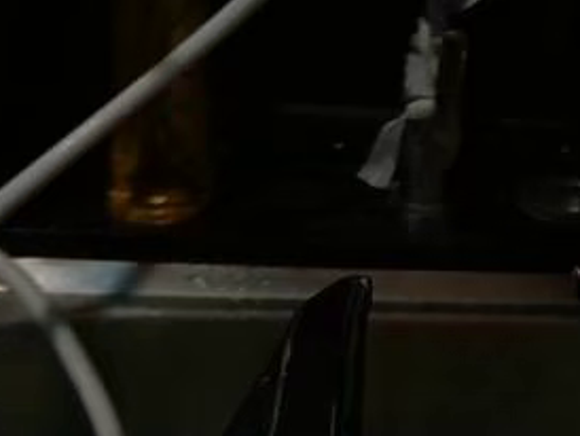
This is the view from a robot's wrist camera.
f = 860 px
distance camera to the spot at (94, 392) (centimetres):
41.6
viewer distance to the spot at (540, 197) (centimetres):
50.7
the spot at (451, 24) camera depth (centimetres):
46.2
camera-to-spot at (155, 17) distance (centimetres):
43.3
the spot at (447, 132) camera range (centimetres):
43.9
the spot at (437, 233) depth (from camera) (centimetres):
48.4
